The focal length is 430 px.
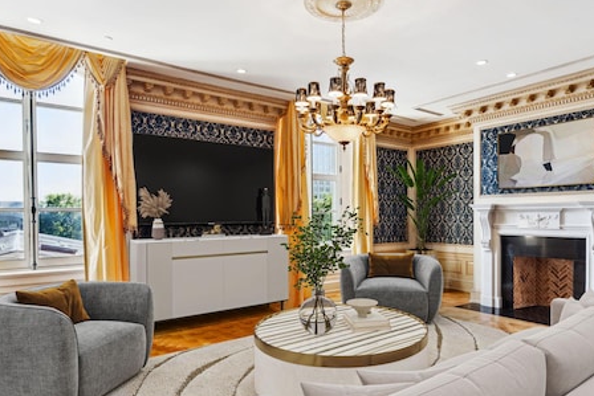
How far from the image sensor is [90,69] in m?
4.20

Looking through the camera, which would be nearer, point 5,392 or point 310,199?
point 5,392

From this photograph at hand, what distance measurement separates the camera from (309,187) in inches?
237

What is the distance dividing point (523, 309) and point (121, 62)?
5266mm

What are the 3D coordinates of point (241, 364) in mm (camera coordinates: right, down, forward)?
(-408, 1276, 3282)

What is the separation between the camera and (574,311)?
6.92 feet

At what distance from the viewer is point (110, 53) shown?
13.5 ft

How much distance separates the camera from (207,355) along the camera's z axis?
352cm

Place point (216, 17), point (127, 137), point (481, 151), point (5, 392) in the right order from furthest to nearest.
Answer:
point (481, 151) → point (127, 137) → point (216, 17) → point (5, 392)

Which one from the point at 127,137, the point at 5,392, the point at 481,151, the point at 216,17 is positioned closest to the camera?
the point at 5,392

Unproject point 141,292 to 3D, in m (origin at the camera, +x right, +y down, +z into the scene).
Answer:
(-1.12, 0.69, 3.21)

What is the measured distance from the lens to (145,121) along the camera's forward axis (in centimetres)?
477

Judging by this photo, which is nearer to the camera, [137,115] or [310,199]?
[137,115]

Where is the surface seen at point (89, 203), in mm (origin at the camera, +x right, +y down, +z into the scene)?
(-1941, 54, 4230)

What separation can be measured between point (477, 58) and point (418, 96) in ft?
4.10

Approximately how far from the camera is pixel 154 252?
4.32 metres

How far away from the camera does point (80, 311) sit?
305cm

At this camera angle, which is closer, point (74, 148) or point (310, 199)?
point (74, 148)

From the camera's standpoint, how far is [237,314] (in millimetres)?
4996

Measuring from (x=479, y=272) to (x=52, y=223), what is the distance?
502 cm

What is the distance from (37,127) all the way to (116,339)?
2.53 m

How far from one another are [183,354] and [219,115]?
2.81 m

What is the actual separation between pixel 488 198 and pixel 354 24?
3136 mm
